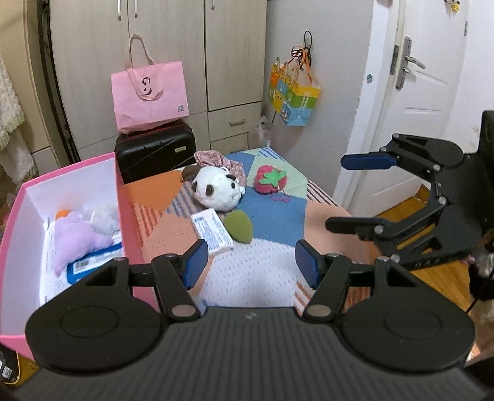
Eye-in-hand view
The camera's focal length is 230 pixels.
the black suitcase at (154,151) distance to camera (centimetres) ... 88
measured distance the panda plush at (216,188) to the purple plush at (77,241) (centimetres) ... 23
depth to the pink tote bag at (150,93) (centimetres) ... 83
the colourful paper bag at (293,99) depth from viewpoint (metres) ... 0.88
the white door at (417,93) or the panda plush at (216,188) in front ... panda plush
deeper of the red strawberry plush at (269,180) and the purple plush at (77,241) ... red strawberry plush
